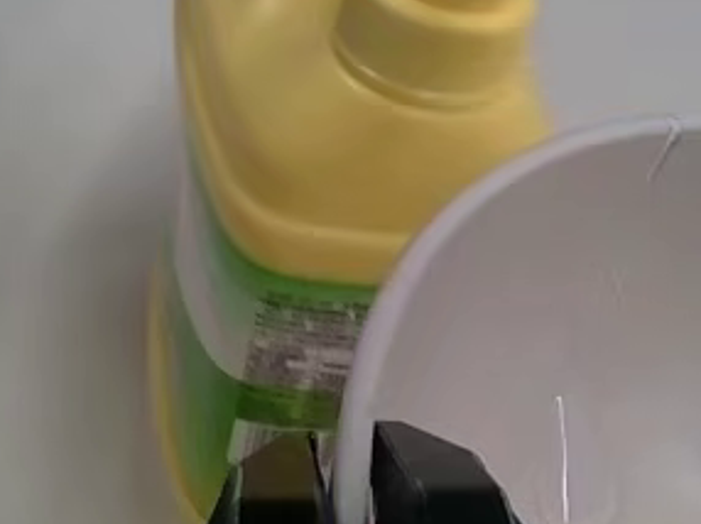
**Question:** Looking at this photo, is the surface at [238, 331] or the surface at [667, 148] farther from where the picture was taken? Answer in a sentence.
**Answer:** Of the surface at [238, 331] and the surface at [667, 148], the one with the larger depth is the surface at [238, 331].

**Question:** Where along the depth axis is the surface at [462, 62], counting from the camera? Measure in meters. Answer in a sentence.
**Answer:** The surface at [462, 62] has a depth from the camera of 0.146 m.

**Question:** How far is the surface at [462, 62] to the surface at [20, 250]? Measure in meters. Answer in a sentence.
**Answer:** The distance from the surface at [462, 62] to the surface at [20, 250] is 0.192 m.

